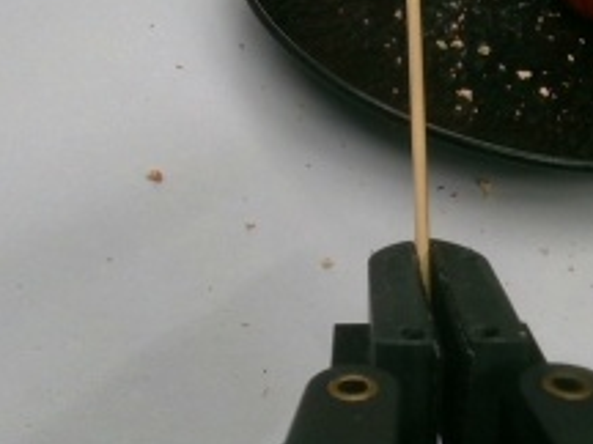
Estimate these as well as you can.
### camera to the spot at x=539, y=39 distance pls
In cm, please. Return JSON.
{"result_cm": 21.0}

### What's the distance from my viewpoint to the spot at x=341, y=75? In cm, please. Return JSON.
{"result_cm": 17.3}

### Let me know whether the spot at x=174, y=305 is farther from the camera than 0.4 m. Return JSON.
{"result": false}

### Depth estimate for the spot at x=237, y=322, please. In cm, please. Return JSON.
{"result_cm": 15.0}

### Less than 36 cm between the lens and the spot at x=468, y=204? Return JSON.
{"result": true}

